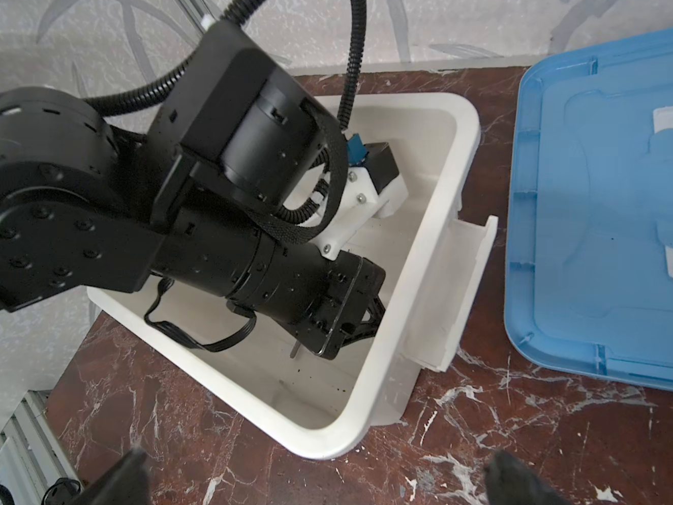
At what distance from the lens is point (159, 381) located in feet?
1.54

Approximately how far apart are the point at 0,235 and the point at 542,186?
0.42 metres

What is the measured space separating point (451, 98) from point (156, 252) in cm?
21.1

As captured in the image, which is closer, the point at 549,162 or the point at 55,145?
the point at 55,145

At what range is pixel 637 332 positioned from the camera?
28.7 centimetres

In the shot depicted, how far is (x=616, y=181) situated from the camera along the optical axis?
0.34m

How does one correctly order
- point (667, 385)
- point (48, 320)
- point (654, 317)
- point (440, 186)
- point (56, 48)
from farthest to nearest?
point (48, 320) > point (56, 48) > point (654, 317) > point (667, 385) > point (440, 186)

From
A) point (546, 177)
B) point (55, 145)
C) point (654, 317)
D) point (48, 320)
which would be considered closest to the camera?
point (55, 145)

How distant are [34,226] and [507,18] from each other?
53.9 cm

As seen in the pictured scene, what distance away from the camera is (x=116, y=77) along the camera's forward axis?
23.41 inches

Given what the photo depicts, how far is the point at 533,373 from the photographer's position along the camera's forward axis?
0.31 m

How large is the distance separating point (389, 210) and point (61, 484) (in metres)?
0.57

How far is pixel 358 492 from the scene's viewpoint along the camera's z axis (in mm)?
315

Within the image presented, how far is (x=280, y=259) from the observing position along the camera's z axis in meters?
0.21

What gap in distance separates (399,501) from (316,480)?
8.2 centimetres

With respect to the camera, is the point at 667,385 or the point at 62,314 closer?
the point at 667,385

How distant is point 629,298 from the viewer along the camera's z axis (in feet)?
0.98

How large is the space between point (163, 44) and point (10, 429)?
27.99 inches

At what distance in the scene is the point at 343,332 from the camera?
0.22 meters

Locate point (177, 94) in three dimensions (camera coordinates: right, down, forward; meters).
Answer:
(-0.070, -0.064, 0.147)

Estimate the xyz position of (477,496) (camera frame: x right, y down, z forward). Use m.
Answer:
(0.114, 0.187, 0.281)

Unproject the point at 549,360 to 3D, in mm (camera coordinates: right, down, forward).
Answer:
(179, 86, 301)

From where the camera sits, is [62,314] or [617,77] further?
[62,314]
